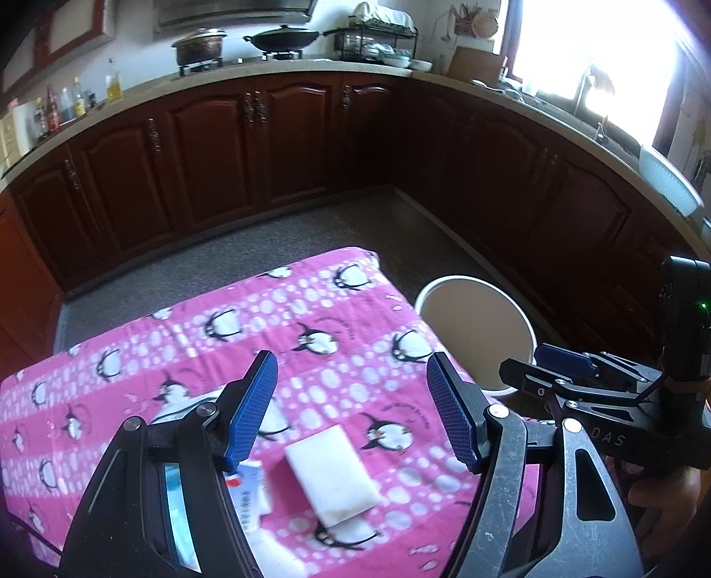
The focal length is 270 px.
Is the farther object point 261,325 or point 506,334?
point 506,334

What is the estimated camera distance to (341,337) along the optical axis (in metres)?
0.336

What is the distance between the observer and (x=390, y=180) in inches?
62.35

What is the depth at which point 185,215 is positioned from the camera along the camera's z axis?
1.049 m

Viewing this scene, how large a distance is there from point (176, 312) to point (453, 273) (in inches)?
45.11

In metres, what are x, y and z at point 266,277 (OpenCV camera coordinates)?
(-0.127, -0.021, 0.393)

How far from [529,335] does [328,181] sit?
1.224 m

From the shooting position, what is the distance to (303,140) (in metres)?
1.117

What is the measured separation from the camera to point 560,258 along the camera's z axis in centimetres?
84.7

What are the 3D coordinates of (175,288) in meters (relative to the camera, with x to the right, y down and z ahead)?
(-0.772, -0.012, 1.019)

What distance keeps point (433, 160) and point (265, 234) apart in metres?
0.930

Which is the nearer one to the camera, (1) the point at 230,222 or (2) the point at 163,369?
(2) the point at 163,369

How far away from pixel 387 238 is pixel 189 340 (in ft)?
3.805

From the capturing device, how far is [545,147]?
71.6 centimetres

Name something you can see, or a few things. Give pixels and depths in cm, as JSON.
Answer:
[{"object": "white packet", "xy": [331, 476], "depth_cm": 20.3}, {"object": "small carton", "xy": [253, 494], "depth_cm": 17.6}, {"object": "table", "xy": [311, 311], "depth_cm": 35.9}]

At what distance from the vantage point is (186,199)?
1003mm

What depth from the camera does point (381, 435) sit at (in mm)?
258

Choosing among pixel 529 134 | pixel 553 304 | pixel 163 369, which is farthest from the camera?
pixel 553 304
